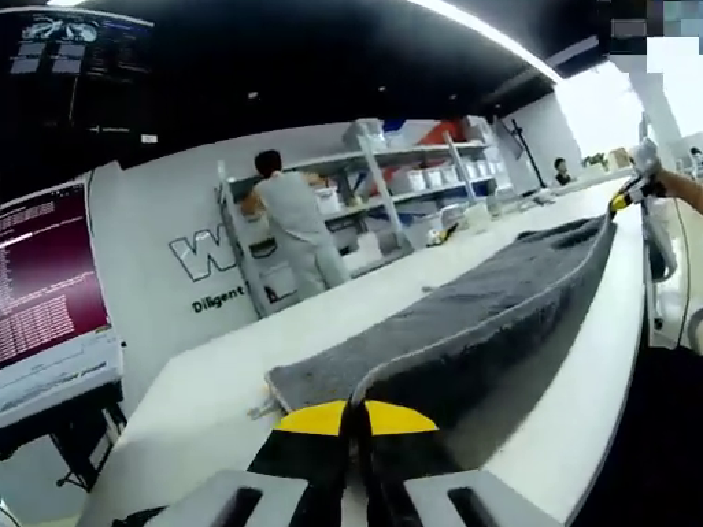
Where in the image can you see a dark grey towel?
[457,331]

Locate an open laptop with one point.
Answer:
(11,310)

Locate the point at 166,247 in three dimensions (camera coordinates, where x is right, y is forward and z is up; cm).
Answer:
(-177.2, 238.5, 17.4)

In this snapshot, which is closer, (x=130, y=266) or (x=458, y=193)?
(x=130, y=266)

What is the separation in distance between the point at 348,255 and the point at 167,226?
6.009 ft

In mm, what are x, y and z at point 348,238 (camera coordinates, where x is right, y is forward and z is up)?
(-32, 3417, 290)

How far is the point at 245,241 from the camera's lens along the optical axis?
2197 millimetres

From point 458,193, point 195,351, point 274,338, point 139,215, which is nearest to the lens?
point 274,338

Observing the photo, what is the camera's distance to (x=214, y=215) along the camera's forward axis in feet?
8.856

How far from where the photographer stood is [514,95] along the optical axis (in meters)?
4.508

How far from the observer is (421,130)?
14.959 feet

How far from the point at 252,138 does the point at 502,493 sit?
3.556 metres

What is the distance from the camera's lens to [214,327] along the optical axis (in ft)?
8.246

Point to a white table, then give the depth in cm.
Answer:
(203, 392), 41.3 cm

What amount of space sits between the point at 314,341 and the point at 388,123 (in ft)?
14.475

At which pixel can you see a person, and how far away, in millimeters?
(285, 221), 2061 millimeters

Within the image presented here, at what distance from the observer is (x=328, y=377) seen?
27.9cm

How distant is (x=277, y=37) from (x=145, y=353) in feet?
9.807

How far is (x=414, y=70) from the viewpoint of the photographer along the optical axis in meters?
3.102

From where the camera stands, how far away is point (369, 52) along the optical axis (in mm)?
2519

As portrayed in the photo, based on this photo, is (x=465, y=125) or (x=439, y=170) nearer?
(x=439, y=170)
